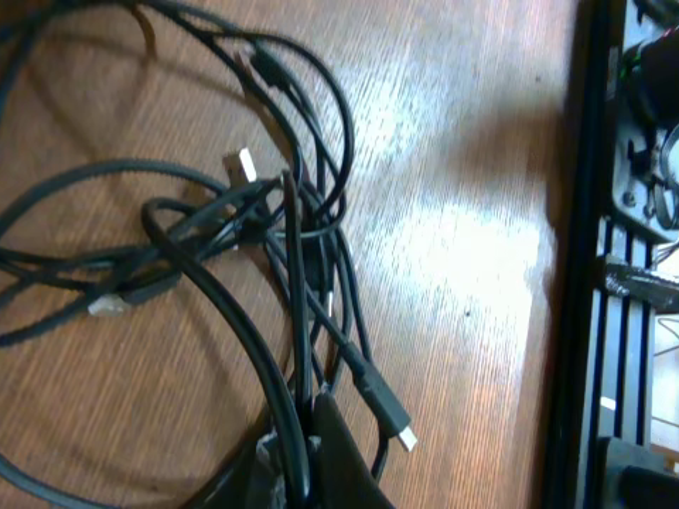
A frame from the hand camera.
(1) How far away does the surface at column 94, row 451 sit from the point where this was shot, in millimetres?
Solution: 155mm
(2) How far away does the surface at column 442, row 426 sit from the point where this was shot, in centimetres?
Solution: 22.8cm
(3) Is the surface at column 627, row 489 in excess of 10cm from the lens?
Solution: yes
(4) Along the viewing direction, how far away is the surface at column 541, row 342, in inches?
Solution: 10.7in
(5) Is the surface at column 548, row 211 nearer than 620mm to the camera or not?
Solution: yes
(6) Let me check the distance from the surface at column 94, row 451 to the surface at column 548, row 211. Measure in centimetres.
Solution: 27.5cm
